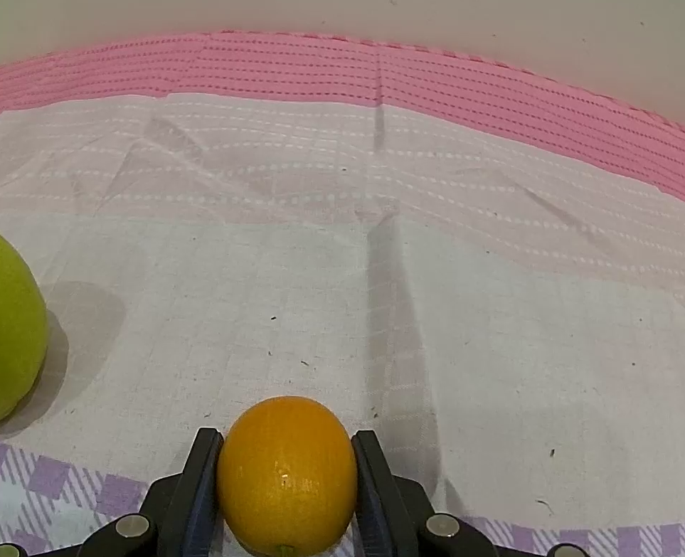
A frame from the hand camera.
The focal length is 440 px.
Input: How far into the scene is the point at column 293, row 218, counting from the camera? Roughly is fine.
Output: Around 18 centimeters.
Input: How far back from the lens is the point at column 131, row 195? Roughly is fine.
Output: Around 19 centimeters.
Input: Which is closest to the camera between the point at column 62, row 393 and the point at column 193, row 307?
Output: The point at column 62, row 393.
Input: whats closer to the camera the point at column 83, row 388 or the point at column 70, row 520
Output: The point at column 70, row 520.
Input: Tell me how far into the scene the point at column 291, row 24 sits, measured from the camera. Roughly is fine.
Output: Around 35 centimeters.
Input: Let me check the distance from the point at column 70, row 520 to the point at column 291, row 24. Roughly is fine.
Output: Around 40 centimeters.
